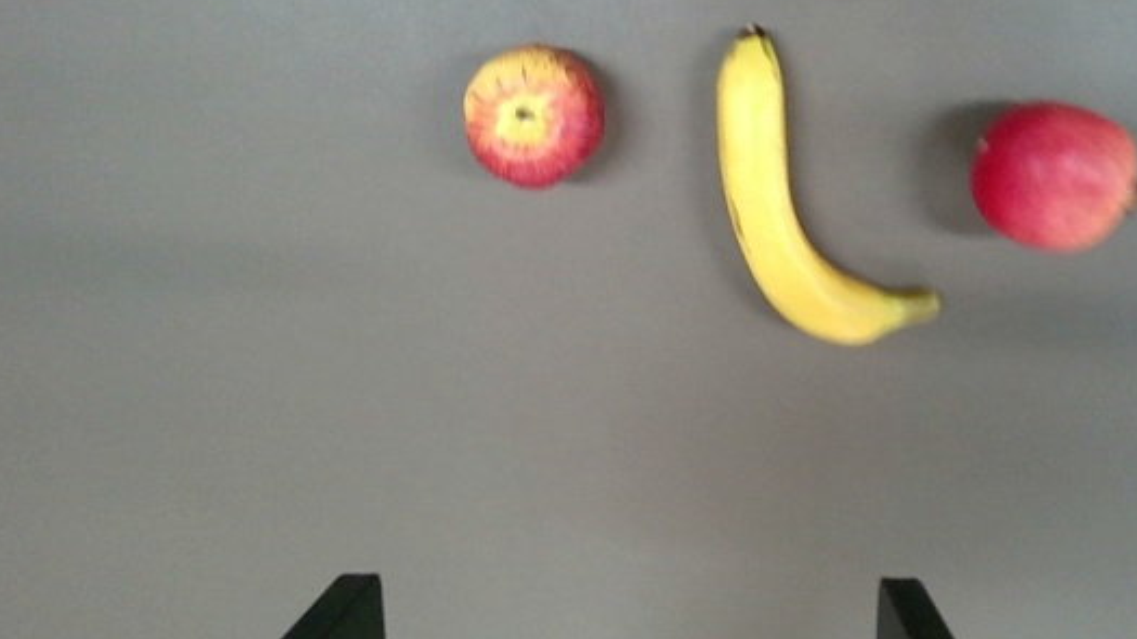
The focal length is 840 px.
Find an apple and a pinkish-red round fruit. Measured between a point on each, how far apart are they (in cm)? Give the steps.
Apple: at (533, 100), depth: about 41.7 cm
Pinkish-red round fruit: at (1057, 165), depth: about 40.3 cm
Offset across the image: about 25.7 cm
Depth offset = 41.7 - 40.3 = 1.4 cm
Total distance = sqrt(offset across the image^2 + depth offset^2) = sqrt(25.7^2 + 1.4^2) = 25.7 cm
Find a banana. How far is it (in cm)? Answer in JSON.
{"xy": [837, 306], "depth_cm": 47.1}
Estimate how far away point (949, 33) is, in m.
0.45
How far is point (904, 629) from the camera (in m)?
0.13
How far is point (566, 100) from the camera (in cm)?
42.0
